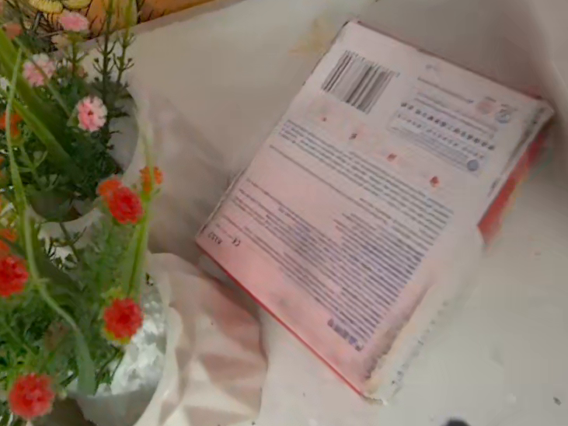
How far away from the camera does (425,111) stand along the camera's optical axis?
0.23 m

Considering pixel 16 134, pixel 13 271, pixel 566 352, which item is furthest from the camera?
pixel 566 352

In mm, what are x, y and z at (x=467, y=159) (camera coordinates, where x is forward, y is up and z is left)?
(216, 21, -73)

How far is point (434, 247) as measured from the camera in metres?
0.21

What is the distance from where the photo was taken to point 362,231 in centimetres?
22.2

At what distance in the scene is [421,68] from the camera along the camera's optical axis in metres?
0.23

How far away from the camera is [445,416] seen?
23.5 centimetres

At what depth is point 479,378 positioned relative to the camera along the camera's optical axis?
0.769 feet

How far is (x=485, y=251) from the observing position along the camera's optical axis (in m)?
0.24

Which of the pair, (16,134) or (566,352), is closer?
(16,134)

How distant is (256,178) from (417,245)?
0.258 ft

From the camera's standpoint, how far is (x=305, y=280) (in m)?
0.23

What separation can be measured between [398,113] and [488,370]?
0.350ft

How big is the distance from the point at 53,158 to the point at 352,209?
0.422 ft

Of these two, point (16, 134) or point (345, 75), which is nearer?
point (16, 134)

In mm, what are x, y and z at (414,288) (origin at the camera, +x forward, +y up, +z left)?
(211, -26, -49)

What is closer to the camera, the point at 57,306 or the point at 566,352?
the point at 57,306

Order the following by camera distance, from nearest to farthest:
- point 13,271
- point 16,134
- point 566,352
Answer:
point 13,271 < point 16,134 < point 566,352

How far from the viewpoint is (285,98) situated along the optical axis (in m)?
0.30

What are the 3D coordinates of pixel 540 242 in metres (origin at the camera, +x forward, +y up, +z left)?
(0.240, -0.011, -0.110)

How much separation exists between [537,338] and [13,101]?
22.4 cm

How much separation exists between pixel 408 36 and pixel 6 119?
21.5 cm

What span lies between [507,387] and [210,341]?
123mm
